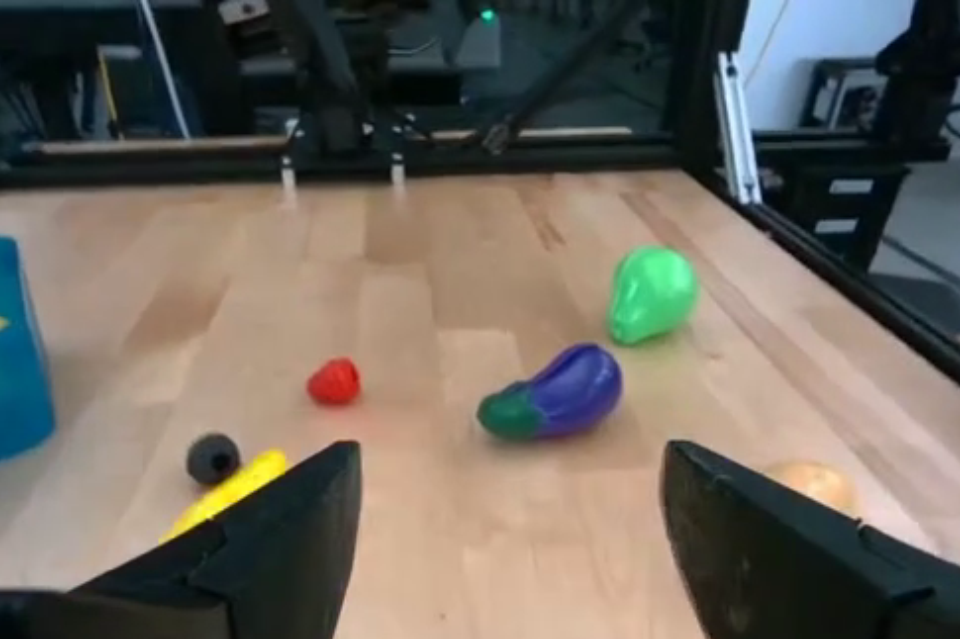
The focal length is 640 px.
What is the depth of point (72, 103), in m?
2.087
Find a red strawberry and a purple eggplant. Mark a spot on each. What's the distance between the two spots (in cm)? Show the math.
Red strawberry: at (335, 382), depth ≈ 32.0 cm
Purple eggplant: at (551, 406), depth ≈ 28.9 cm
Difference across the image ≈ 10.3 cm
Depth difference = 32.0 − 28.9 = 3.1 cm
Total distance = √(difference across the image² + depth difference²) = √(10.3² + 3.1²) = 10.8 cm
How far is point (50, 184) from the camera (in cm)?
62.3
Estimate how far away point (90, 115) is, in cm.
215.2
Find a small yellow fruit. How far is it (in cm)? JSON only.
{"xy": [828, 477], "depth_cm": 22.6}
